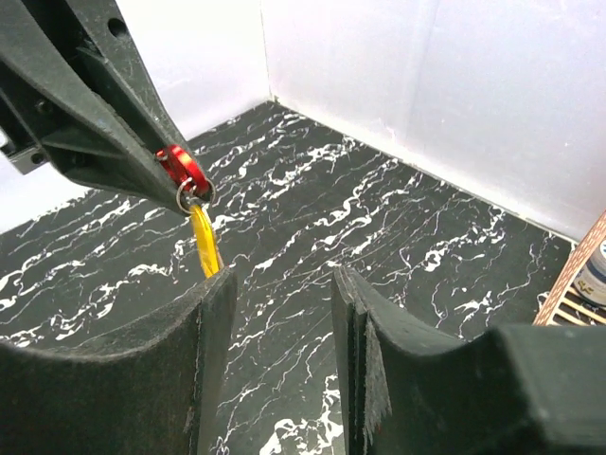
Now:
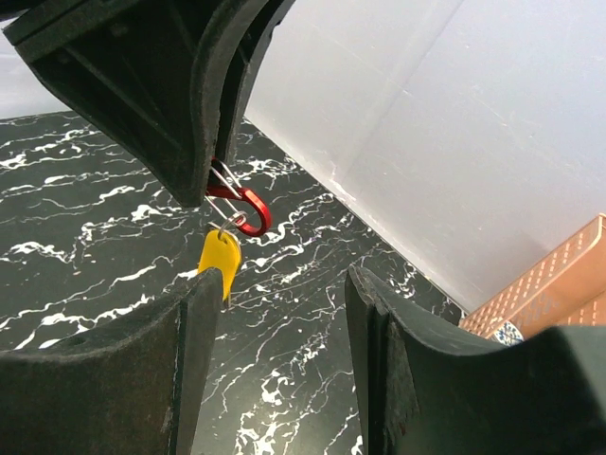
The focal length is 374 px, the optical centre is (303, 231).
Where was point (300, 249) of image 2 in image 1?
[368, 220]
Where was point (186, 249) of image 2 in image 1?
[259, 244]
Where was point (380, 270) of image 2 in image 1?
[459, 221]
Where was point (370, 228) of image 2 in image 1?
[444, 181]
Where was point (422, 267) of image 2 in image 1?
[513, 206]
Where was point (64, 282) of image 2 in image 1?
[168, 290]
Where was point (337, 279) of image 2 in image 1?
[411, 239]
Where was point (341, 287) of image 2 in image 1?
[415, 247]
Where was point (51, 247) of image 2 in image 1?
[155, 266]
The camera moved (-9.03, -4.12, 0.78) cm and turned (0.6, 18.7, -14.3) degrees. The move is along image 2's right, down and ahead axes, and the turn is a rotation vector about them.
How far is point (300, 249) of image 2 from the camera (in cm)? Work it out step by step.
Same point in image 1: (368, 220)
Lens distortion: small
Corrected for the turn = (368, 220) rotated by (-0.6, -18.7, 14.3) degrees = (246, 225)
Shift in x = 246 - 300 = -54 px
Pixels from centre = 246 - 303 = -57 px
Depth = (focal length · move right - pixels from centre · move ahead) / shift = (374 · (-9.03) - (-57) · 0.78) / (-54) = (-3377.22 - (-44.46)) / (-54) = -3332.76 / (-54) = 61.7 cm
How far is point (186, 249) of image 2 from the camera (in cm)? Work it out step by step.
Same point in image 1: (259, 244)
Lens distortion: small
Corrected for the turn = (259, 244) rotated by (-0.6, -18.7, 14.3) degrees = (124, 221)
Shift in x = 124 - 186 = -62 px
Pixels from centre = 124 - 303 = -179 px
Depth = (focal length · move right - pixels from centre · move ahead) / shift = (374 · (-9.03) - (-179) · 0.78) / (-62) = (-3377.22 - (-139.62)) / (-62) = -3237.6 / (-62) = 52.2 cm
